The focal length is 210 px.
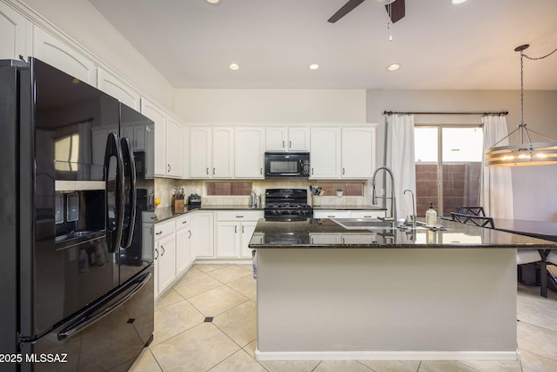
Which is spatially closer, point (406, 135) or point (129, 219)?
point (129, 219)

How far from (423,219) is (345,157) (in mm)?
1578

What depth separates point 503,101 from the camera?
3932 millimetres

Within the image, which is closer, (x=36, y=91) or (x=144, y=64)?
(x=36, y=91)

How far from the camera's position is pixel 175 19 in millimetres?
2166

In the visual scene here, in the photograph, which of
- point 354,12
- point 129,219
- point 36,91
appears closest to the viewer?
point 36,91

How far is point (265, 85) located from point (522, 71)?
12.9 feet

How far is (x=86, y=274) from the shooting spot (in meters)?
1.08

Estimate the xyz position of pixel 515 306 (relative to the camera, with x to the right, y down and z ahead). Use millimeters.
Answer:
(1675, 851, 1543)

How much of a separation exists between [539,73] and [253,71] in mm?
4438

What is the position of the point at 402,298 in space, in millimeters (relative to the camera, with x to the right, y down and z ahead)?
(895, 810, 1560)

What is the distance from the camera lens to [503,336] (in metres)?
1.57

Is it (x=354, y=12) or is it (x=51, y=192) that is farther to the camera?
(x=354, y=12)

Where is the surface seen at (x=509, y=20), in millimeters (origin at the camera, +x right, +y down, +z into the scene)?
(2370, -1706, 2222)

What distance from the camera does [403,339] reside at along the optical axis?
1573mm

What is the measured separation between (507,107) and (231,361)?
5.76m

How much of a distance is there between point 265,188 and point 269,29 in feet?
7.87

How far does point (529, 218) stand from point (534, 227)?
77.6 inches

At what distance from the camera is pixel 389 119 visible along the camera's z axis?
388 cm

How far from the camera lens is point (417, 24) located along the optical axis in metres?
2.26

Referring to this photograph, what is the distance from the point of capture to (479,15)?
215 centimetres

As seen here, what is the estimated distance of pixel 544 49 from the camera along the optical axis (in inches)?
108

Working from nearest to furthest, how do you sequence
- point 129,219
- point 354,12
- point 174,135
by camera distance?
point 129,219
point 354,12
point 174,135
